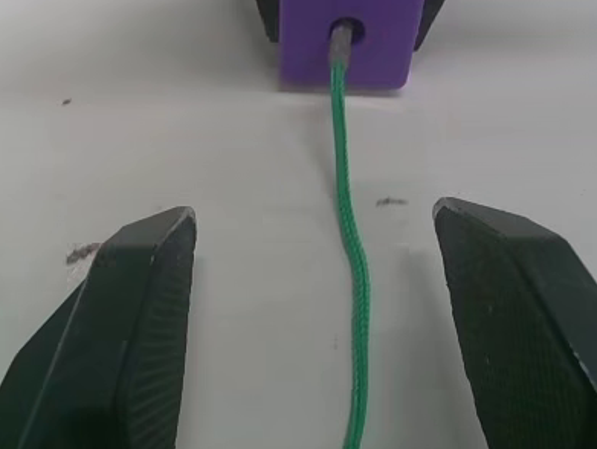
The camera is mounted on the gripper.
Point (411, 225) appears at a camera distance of 120 millimeters.
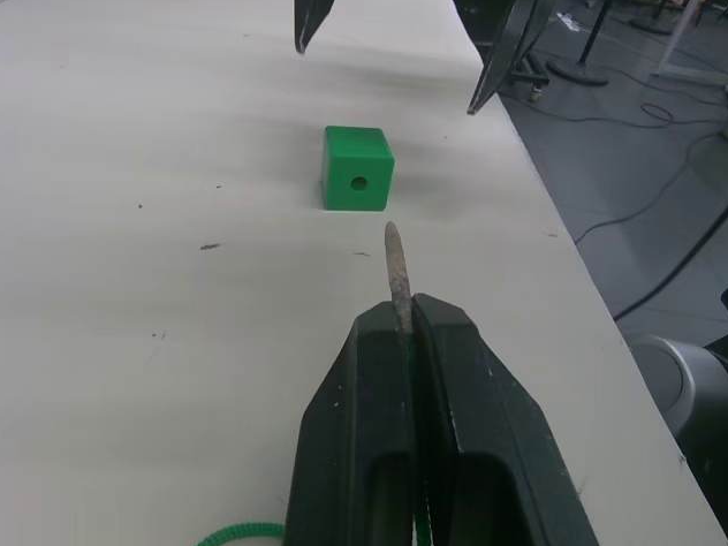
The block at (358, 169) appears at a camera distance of 199 millimeters.
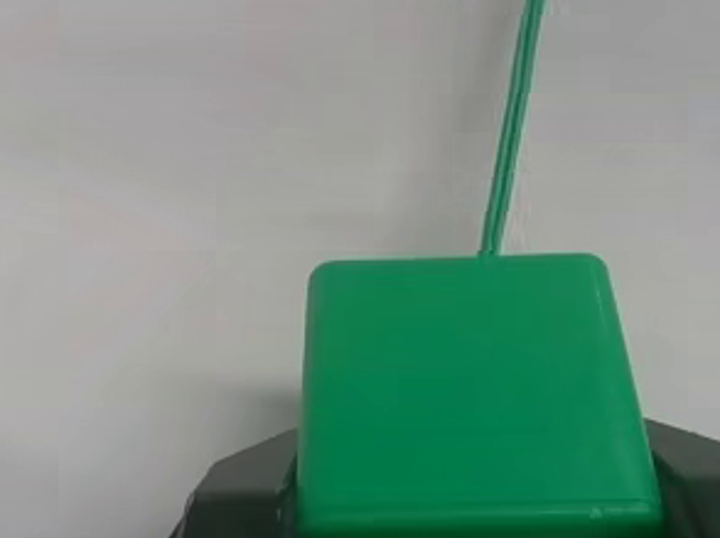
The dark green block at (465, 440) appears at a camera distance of 78 millimeters.
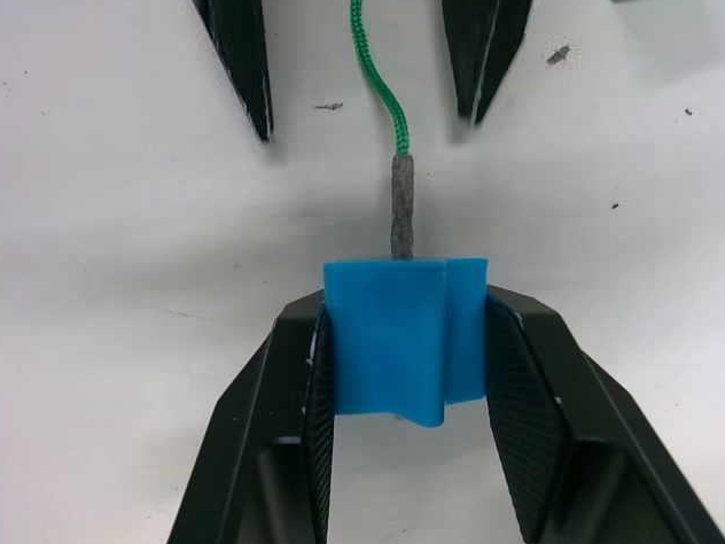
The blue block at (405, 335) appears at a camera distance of 80 millimeters.
